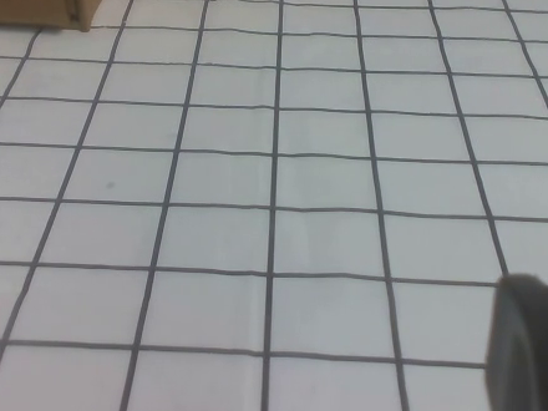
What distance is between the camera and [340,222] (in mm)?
329

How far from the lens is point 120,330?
0.926 ft

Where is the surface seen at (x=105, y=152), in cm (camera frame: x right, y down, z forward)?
(-8.2, -2.6, 36.3)

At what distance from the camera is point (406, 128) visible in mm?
383

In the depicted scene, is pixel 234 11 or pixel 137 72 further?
pixel 234 11

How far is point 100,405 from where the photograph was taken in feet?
0.849

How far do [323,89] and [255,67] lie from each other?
0.042 meters

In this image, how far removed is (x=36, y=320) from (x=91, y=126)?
126mm

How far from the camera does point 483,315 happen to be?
29.2 cm

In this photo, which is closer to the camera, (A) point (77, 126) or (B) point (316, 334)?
(B) point (316, 334)

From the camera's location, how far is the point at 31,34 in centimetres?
44.5

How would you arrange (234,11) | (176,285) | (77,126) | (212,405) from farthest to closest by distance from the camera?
(234,11) > (77,126) > (176,285) > (212,405)

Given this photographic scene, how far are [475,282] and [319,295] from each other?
0.063 m

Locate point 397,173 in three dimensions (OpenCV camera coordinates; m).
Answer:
(0.058, -0.015, 0.356)

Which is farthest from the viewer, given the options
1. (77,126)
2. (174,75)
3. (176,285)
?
(174,75)

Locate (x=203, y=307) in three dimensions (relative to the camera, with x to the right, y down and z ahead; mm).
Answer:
(-27, 39, 291)

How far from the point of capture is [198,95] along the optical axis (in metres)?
0.402

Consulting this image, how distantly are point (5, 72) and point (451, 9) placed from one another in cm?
27.5

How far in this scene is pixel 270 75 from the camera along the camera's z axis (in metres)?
0.418

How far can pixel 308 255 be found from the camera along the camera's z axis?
1.027 ft

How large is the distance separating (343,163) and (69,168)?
0.426 feet

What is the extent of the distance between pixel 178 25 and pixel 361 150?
160mm

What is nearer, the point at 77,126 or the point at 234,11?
the point at 77,126
